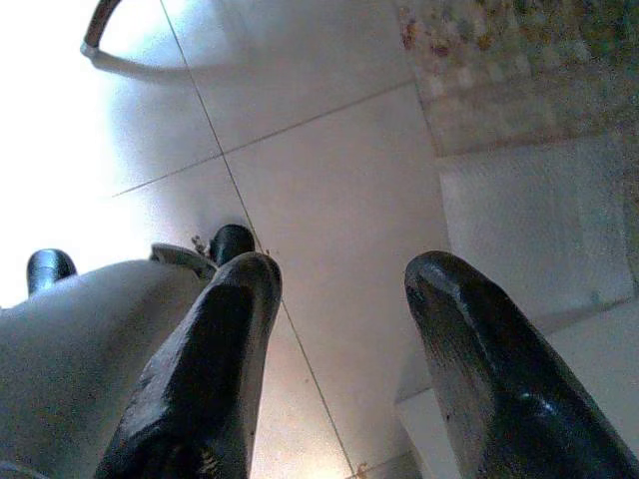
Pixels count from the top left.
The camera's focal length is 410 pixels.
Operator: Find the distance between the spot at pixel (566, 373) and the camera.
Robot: 0.061 m
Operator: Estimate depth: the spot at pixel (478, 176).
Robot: 0.668 m
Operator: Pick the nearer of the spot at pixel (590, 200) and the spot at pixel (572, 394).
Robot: the spot at pixel (572, 394)
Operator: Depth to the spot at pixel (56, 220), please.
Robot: 0.604 m
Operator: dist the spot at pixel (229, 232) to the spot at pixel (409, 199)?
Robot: 0.294 m
